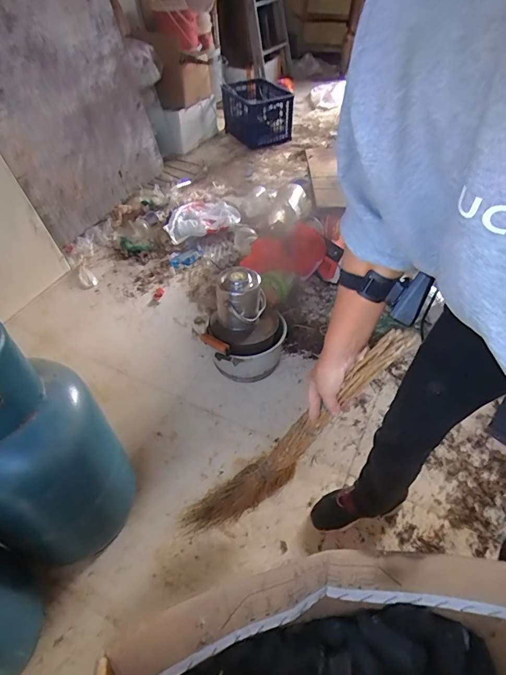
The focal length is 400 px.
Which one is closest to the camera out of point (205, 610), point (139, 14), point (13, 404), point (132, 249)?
point (205, 610)

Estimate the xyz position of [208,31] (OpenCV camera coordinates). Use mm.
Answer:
(-207, -1437, 1892)

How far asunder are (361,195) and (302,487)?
34.86 inches

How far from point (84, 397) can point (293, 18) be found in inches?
97.44

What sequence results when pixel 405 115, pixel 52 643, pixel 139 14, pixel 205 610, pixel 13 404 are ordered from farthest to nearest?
pixel 139 14, pixel 52 643, pixel 13 404, pixel 205 610, pixel 405 115

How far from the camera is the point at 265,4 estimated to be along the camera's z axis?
201.3 cm

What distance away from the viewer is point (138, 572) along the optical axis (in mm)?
955

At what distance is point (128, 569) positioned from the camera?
0.957m

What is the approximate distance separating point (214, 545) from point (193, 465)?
0.752ft

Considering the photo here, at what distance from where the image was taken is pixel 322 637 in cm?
66.7

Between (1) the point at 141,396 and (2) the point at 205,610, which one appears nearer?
(2) the point at 205,610

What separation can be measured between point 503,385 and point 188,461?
32.60 inches

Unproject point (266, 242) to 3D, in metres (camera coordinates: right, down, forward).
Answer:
(0.051, -0.352, 1.490)

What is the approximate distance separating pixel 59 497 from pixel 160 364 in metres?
0.807

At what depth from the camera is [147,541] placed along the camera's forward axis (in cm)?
100.0

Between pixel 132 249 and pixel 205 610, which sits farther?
pixel 132 249

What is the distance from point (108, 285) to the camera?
1683 mm

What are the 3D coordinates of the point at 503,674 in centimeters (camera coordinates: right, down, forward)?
(37.8, 51.0, 60.9)

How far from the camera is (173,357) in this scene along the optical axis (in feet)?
5.107

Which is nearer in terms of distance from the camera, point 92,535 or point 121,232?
point 92,535

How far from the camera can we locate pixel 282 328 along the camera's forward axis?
1.264 m

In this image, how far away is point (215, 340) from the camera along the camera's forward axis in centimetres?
119.2

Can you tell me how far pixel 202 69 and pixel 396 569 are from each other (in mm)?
2170
